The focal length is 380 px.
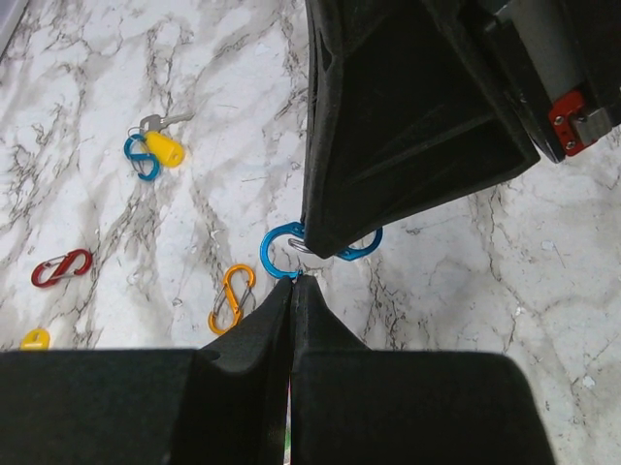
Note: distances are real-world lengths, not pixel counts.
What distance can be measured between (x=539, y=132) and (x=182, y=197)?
274 mm

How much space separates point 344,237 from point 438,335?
13.1cm

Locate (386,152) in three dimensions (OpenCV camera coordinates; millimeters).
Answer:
(22, -25, 113)

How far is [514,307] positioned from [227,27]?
14.14 inches

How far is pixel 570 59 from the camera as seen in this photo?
0.078 m

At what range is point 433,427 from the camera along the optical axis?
0.097 feet

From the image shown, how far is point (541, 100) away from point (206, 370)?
8.9 centimetres

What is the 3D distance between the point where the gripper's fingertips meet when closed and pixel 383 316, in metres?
0.116

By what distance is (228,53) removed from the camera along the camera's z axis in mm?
363

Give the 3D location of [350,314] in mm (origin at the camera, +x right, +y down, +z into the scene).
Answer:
(24, 51, 252)

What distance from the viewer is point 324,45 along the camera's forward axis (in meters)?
0.084

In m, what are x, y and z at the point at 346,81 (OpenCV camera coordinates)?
(0.008, -0.040, 0.097)

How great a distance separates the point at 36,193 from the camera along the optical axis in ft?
1.131

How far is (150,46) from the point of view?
0.389 meters

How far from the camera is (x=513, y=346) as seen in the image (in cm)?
22.6

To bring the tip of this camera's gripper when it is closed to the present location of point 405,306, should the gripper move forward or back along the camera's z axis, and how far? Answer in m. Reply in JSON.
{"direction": "forward", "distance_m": 0.098}

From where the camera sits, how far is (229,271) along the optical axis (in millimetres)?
274

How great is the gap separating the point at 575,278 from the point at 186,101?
339 mm

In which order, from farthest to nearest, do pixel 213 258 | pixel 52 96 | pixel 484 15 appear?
pixel 52 96 → pixel 213 258 → pixel 484 15

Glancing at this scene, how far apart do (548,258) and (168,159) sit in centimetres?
29.7

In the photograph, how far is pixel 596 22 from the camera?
7.0 cm

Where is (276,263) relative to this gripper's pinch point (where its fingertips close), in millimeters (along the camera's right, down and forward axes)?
(-20, 0, 126)

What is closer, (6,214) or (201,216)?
(201,216)

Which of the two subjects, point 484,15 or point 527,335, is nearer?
point 484,15

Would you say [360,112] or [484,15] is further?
[360,112]

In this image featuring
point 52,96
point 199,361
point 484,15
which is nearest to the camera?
point 199,361

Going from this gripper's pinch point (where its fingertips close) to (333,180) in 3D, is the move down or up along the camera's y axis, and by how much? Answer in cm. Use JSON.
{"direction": "up", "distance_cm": 3.7}
